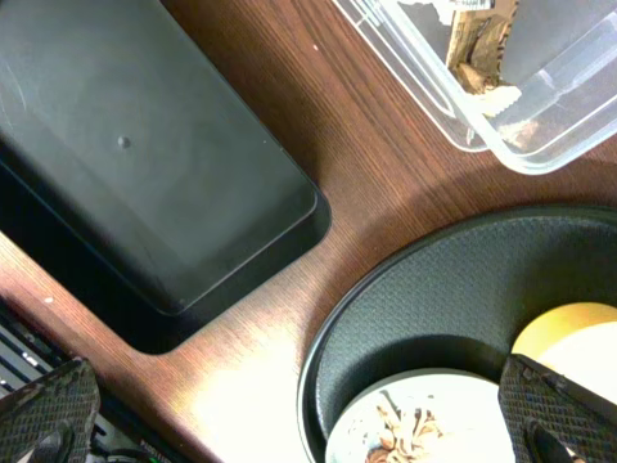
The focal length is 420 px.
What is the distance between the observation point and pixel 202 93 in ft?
0.93

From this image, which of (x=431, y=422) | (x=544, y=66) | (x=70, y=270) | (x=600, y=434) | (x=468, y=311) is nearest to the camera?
(x=600, y=434)

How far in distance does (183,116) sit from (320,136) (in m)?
0.10

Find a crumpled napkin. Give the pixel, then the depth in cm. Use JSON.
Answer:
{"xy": [481, 58], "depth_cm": 24.5}

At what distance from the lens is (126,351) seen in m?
0.36

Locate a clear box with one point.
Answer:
(585, 116)

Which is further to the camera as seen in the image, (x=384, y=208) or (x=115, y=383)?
(x=115, y=383)

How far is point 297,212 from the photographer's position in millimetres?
311

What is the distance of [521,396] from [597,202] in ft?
0.90

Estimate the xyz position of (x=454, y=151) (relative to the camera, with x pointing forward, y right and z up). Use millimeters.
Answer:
(291, 101, 56)

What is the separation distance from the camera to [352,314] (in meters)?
0.34

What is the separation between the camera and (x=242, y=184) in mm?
304

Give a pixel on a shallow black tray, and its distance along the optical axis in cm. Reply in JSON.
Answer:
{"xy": [121, 153], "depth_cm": 29.9}

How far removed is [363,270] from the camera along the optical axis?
326 mm

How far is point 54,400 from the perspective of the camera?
0.08 m

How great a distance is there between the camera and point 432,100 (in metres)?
0.28

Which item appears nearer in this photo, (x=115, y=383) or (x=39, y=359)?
(x=39, y=359)

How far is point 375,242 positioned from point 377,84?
0.11 m

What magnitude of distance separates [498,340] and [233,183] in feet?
0.81

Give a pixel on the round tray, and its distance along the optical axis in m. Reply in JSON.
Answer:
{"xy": [429, 296], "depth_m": 0.329}

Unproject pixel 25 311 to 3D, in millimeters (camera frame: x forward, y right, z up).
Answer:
(351, -243, -69)
